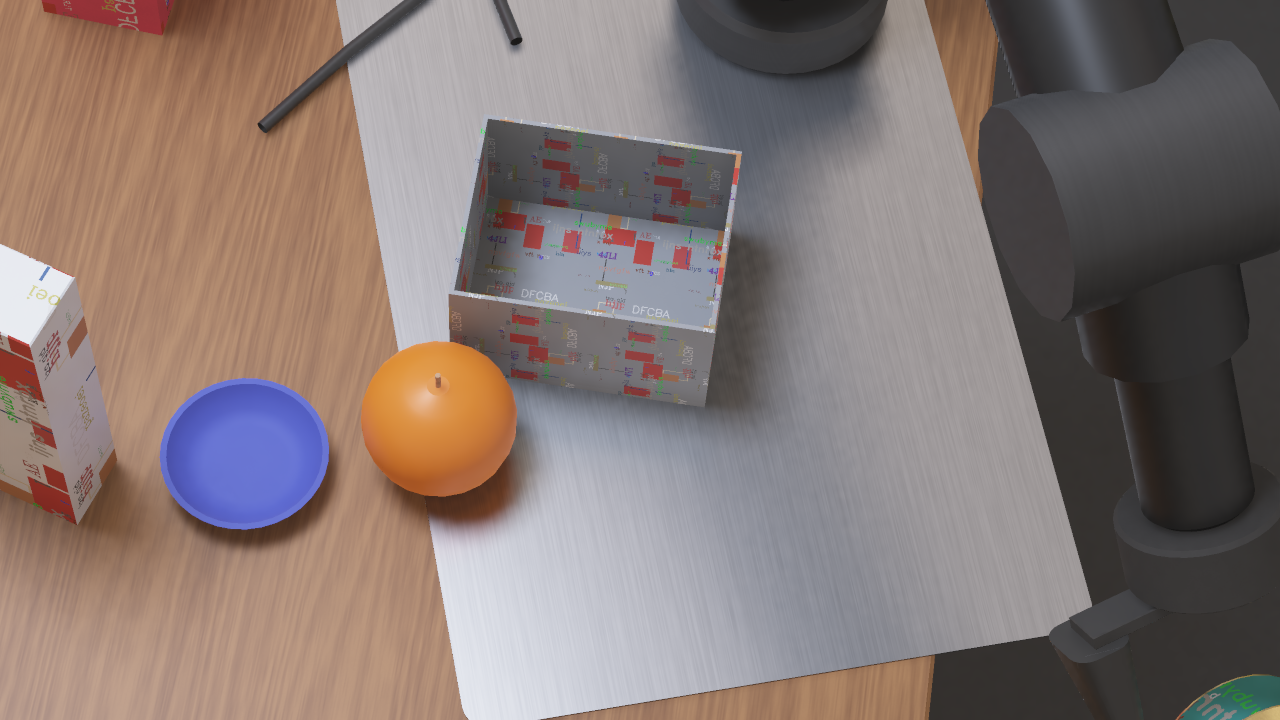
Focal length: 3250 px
1. Can you estimate how far the bin near 594,255 is from the bowl near 244,453?
0.20 m.
2. Compute the depth of the bowl near 244,453 in camera coordinates.
1.53 m.
3. Which would the camera see as farther away: the bin near 594,255 or point 1109,130?
The bin near 594,255.
4. Report the depth value at point 654,361.
1.52 m.
5. How far away does point 558,538 sit from the point where this was shot?
1.51 m.
